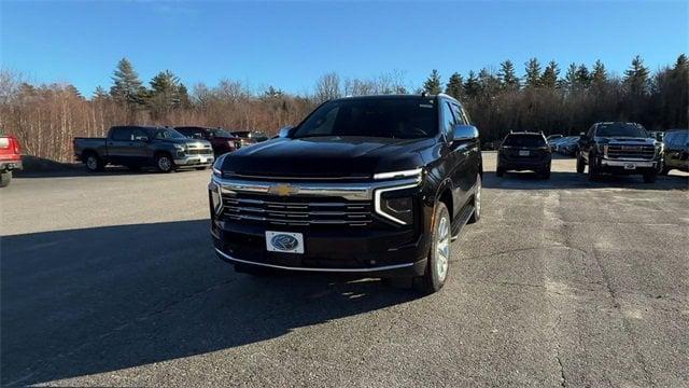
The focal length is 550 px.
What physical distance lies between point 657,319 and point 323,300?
2888mm

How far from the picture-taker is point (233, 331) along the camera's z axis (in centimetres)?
436

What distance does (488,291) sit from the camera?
17.6 feet

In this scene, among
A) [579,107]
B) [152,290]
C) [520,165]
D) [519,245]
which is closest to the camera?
[152,290]

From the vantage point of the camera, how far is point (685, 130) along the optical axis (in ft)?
64.7

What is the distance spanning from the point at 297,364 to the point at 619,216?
27.3 feet

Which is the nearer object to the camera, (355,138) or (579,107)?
(355,138)

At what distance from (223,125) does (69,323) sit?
5893 cm

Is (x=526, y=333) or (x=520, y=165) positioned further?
(x=520, y=165)

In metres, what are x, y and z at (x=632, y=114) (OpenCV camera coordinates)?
(35.11, -9.65, 66.50)

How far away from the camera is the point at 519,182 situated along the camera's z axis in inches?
680

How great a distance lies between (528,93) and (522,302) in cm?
7557

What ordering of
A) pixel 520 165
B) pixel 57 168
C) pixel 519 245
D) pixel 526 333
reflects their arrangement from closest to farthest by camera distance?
pixel 526 333
pixel 519 245
pixel 520 165
pixel 57 168

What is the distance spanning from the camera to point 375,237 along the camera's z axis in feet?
14.3

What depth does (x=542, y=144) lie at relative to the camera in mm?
18688

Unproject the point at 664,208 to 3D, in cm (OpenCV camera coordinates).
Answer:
(657, 30, 1119)

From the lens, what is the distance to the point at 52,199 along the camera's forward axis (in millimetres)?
12633

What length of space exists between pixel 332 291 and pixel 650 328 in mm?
2765

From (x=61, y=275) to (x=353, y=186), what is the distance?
3677 millimetres

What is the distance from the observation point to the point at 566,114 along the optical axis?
71125 mm

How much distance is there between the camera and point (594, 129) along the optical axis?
1839 centimetres

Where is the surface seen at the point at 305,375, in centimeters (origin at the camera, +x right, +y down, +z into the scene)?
(-26, 121, 362)

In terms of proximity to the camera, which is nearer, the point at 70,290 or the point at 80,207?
the point at 70,290
